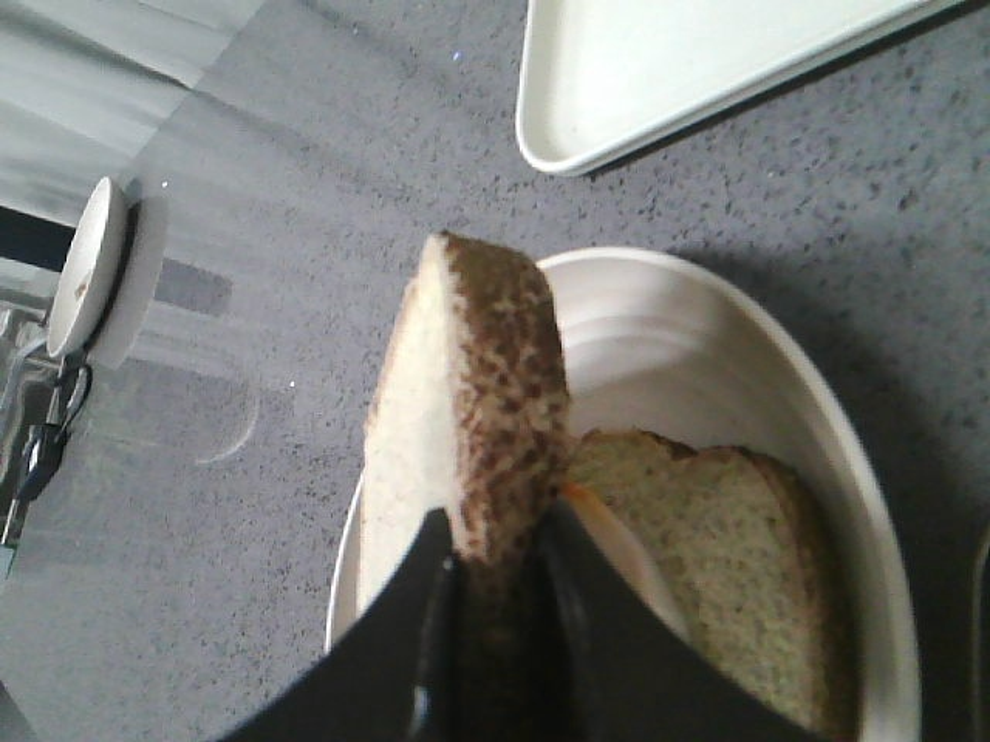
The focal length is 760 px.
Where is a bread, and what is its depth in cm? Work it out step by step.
Location: (733, 532)
Edges: (652, 435), (856, 710)
Size in the image = √((856 − 652)² + (710 − 435)²) = 342 px
Physical size ≈ 6.8 cm
Distance = focal length × physical size / size in the image = 760 × 6.8 / 342 = 15.1 cm
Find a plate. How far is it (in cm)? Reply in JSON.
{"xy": [672, 354], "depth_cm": 20.2}
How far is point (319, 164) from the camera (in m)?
0.453
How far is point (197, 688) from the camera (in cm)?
38.3
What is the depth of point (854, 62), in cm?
19.0
